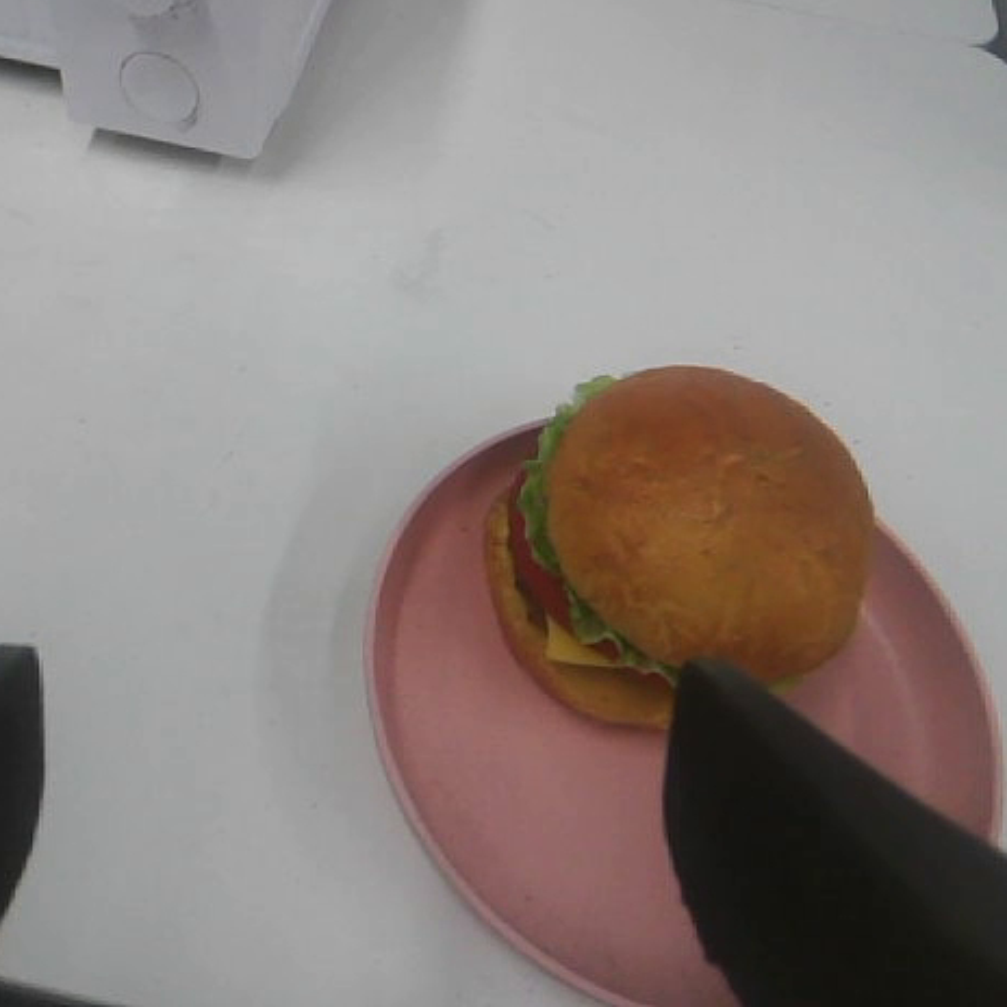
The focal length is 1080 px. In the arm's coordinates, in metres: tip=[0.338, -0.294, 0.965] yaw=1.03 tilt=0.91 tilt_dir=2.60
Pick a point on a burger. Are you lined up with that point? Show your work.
Burger: at (695, 532)
Where the gripper would land, going straight down: (354, 960)
Gap right in the image ≈ 0.095 m
Gap up in the image ≈ 0.099 m
Image right, in the arm's axes = (cos(yaw), sin(yaw)) = (cos(1.03), sin(1.03)) = (0.515, 0.857)
Image up, in the arm's axes = (-sin(yaw), cos(yaw)) = (-0.857, 0.515)
Move = gap right × image right + gap up × image up = 0.095 × (0.515, 0.857) + 0.099 × (-0.857, 0.515) = (-0.036, 0.132) m
Goal = tip + move = (0.338, -0.294) + (-0.036, 0.132) = (0.302, -0.162) m
Distance to move = √((-0.036)² + 0.132²) = 0.137 m
Lined up (within 0.02 m)? 0.137 ≥ 0.02, so no
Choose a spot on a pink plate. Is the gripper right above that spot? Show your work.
Pink plate: at (465, 758)
Where the gripper would land, going straight down: (354, 960)
Gap right in the image ≈ 0.036 m
Gap up in the image ≈ 0.057 m
Image right, in the arm's axes = (cos(yaw), sin(yaw)) = (cos(1.03), sin(1.03)) = (0.515, 0.857)
Image up, in the arm's axes = (-sin(yaw), cos(yaw)) = (-0.857, 0.515)
Move = gap right × image right + gap up × image up = 0.036 × (0.515, 0.857) + 0.057 × (-0.857, 0.515) = (-0.030, 0.060) m
Goal = tip + move = (0.338, -0.294) + (-0.030, 0.060) = (0.308, -0.234) m
Distance to move = √((-0.030)² + 0.060²) = 0.067 m
Lined up (within 0.02 m)? 0.067 ≥ 0.02, so no
